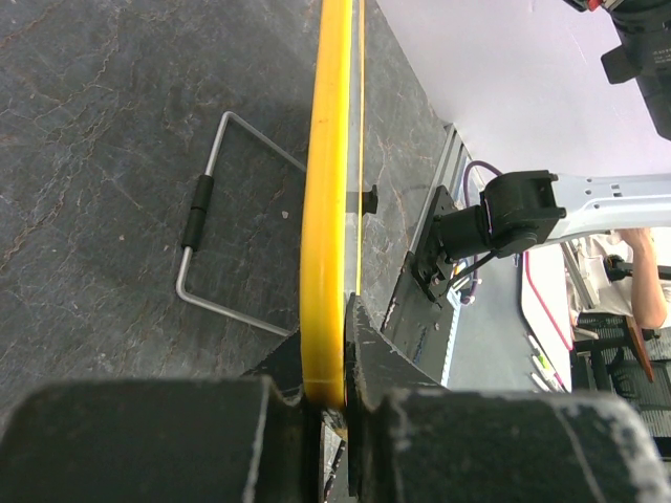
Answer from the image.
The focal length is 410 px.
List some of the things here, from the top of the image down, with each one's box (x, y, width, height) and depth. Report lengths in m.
white board: [521, 245, 51, 146]; 0.918 m
black office chair: [578, 313, 83, 46]; 3.838 m

